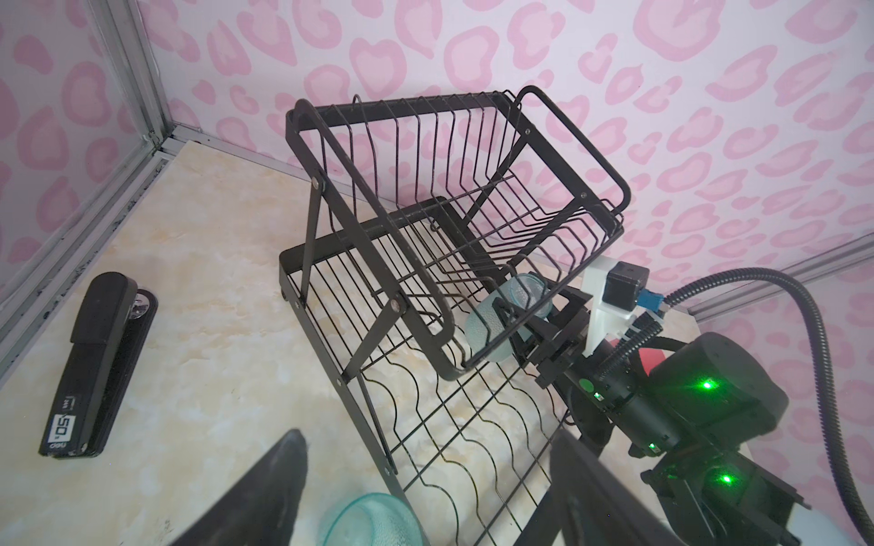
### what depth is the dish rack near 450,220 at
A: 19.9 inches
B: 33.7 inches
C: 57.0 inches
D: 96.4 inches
A: 19.9 inches

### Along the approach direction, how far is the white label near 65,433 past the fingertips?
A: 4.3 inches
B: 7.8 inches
A: 4.3 inches

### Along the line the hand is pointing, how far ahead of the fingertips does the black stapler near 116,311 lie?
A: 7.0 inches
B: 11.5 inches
A: 7.0 inches

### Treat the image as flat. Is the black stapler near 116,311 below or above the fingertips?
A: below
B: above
B: above

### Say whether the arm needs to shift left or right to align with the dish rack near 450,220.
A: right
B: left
A: right

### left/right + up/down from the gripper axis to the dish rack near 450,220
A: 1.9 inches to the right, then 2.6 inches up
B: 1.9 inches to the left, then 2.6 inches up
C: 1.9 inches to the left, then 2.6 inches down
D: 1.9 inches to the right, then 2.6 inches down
D: 1.9 inches to the right, then 2.6 inches down

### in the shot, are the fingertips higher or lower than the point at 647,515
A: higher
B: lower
A: higher

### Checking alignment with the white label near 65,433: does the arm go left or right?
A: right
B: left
B: left

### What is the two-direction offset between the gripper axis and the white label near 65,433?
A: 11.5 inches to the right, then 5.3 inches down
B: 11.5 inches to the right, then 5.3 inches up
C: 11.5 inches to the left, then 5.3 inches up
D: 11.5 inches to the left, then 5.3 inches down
D: 11.5 inches to the left, then 5.3 inches down

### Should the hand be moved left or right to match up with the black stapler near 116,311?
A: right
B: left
B: left

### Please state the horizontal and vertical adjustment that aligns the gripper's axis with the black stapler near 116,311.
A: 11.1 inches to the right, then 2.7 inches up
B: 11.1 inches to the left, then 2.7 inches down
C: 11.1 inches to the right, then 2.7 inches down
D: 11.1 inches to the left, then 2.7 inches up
B: 11.1 inches to the left, then 2.7 inches down

